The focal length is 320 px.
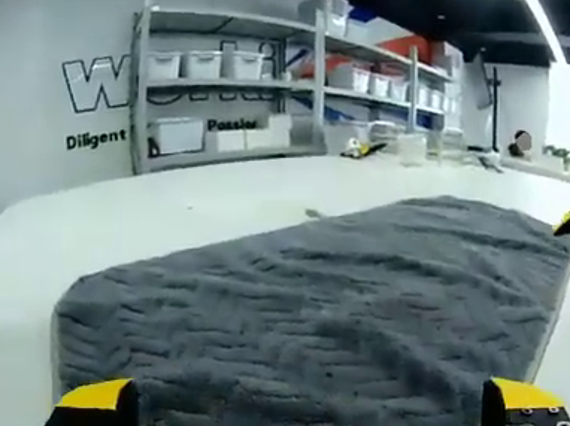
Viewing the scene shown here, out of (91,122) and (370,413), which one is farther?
(91,122)

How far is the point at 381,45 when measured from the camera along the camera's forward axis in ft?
13.00

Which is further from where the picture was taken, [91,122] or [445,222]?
[91,122]

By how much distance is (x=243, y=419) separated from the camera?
0.432ft

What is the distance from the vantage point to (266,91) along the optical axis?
3.04 metres

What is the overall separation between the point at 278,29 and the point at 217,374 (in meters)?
2.93

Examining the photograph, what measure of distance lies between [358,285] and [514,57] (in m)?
6.48

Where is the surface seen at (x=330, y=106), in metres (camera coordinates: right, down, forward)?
(0.518, -1.272, 3.582)

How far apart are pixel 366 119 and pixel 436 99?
44.96 inches

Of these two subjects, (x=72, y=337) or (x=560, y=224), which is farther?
(x=560, y=224)

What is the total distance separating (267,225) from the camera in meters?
0.44

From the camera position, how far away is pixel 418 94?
3.63 m

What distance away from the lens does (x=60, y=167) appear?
205.7 centimetres

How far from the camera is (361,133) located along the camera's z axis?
2941 millimetres

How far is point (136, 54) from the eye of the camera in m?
2.17

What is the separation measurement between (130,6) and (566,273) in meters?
3.11

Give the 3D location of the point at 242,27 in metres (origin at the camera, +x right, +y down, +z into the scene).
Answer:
(-0.397, -1.651, 2.444)
